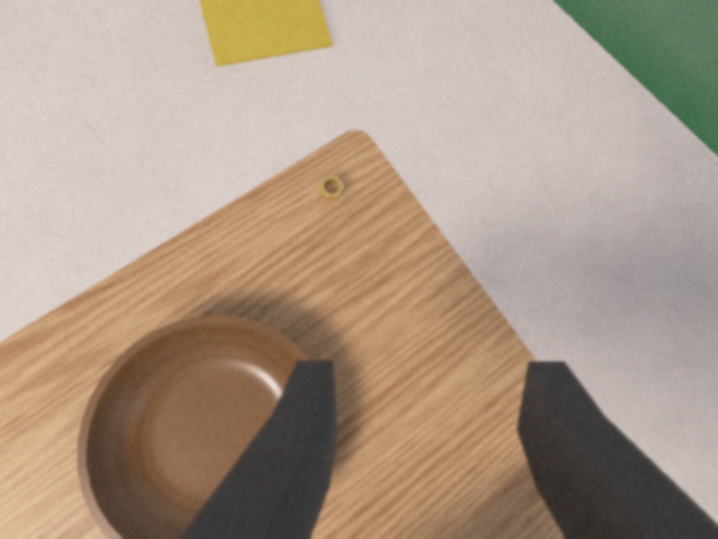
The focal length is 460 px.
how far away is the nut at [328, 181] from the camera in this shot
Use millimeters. I'd say 204 millimeters.
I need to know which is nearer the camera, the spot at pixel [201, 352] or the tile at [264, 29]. Closer: the spot at pixel [201, 352]
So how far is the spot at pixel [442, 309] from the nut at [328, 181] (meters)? roughly 0.075 meters
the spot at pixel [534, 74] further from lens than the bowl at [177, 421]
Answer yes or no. Yes
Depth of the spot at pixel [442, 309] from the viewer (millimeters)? Looks like 200 millimeters.
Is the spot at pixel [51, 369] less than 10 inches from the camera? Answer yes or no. Yes
